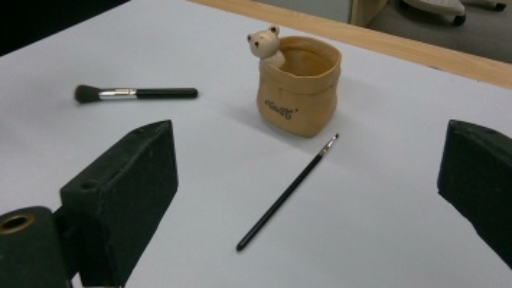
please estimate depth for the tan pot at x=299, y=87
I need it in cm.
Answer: 27.7
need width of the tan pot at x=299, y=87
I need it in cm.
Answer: 7.5
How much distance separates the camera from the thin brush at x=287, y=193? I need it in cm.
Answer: 27.0
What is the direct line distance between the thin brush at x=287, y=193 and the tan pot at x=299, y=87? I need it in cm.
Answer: 9.3
